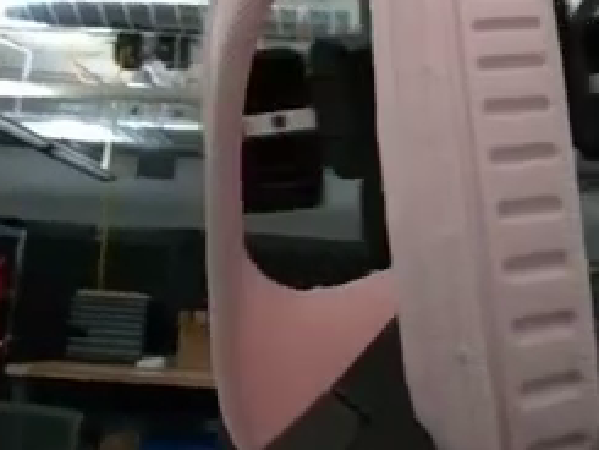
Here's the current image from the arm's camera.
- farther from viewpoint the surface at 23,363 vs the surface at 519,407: the surface at 23,363
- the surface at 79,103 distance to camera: 196 in
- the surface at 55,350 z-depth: 187 in
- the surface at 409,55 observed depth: 3 in
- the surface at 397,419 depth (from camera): 3 in
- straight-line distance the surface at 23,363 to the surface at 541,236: 193 in
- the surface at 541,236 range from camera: 3 in
